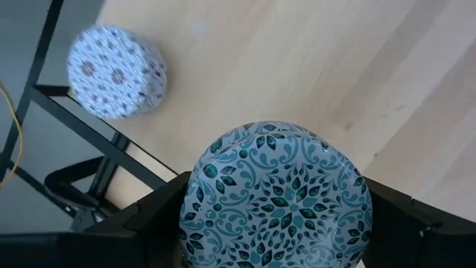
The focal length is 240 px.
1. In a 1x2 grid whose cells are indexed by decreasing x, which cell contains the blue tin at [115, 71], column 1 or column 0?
column 1
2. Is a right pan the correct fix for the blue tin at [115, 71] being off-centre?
no
